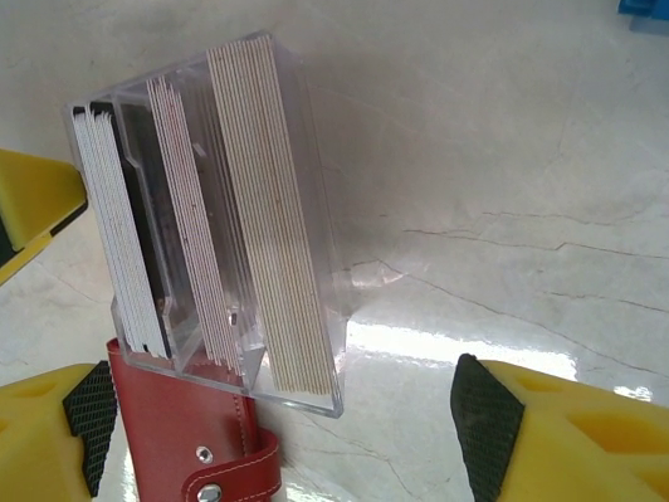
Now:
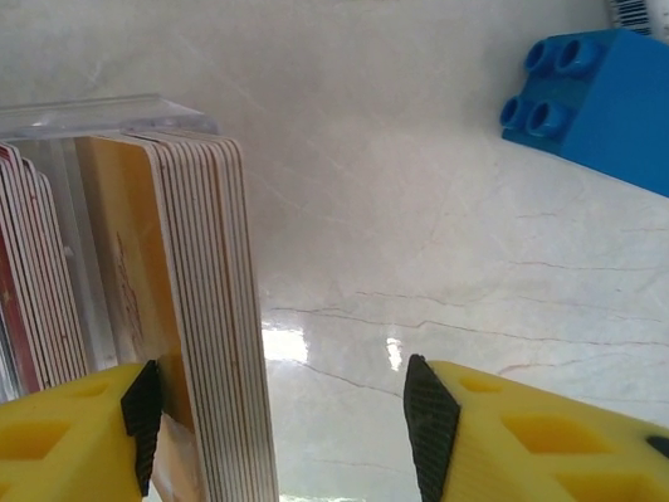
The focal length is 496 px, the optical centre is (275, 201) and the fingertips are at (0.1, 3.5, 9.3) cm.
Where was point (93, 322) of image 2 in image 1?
[221, 197]
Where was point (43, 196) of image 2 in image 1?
[179, 107]
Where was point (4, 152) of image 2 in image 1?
[157, 80]
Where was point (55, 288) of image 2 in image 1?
[190, 169]
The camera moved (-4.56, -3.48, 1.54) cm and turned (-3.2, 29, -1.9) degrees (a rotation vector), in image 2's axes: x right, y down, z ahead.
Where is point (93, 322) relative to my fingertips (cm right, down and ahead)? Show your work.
Match in image 1: (221, 197)
Lens distortion: small
Without the rotation = (221, 197) rotated by (3.2, -29, 1.9) degrees = (-75, 158)
Parallax in x = -75 - 93 = -168 px
Pixels from centre = -75 - 275 = -350 px
Depth = (focal length × move right - pixels from centre × move ahead) / parallax = (496 × (-4.56) - (-350) × 1.54) / (-168) = (-2261.76 - (-539)) / (-168) = -1722.76 / (-168) = 10.3 cm
Right of the camera = (x - centre x) × depth / focal length = (93 - 275) × 10.3 / 496 = -3.8 cm
Down from the camera = (y - centre y) × depth / focal length = (322 - 201) × 10.3 / 496 = 2.5 cm
Offset = (right, down, depth) - fingertips = (-3.8, 2.5, 10.3) - (0.1, 3.5, 9.3) = (-3.9, -1.0, 1.0) cm
If I closed now, would that point be between the fingertips? maybe
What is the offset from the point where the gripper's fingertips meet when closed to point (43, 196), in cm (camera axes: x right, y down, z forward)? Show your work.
Match in image 1: (179, 107)
Lens distortion: small
Without the rotation = (179, 107) rotated by (3.2, -29, 1.9) degrees = (-140, 37)
Parallax in x = -140 - 43 = -183 px
Pixels from centre = -140 - 275 = -415 px
Depth = (focal length × move right - pixels from centre × move ahead) / parallax = (496 × (-4.56) - (-415) × 1.54) / (-183) = (-2261.76 - (-639.1)) / (-183) = -1622.66 / (-183) = 8.9 cm
Right of the camera = (x - centre x) × depth / focal length = (43 - 275) × 8.9 / 496 = -4.2 cm
Down from the camera = (y - centre y) × depth / focal length = (196 - 201) × 8.9 / 496 = -0.1 cm
Offset = (right, down, depth) - fingertips = (-4.2, -0.1, 8.9) - (0.1, 3.5, 9.3) = (-4.3, -3.6, -0.4) cm
If I closed now, would that point be between the fingertips? no
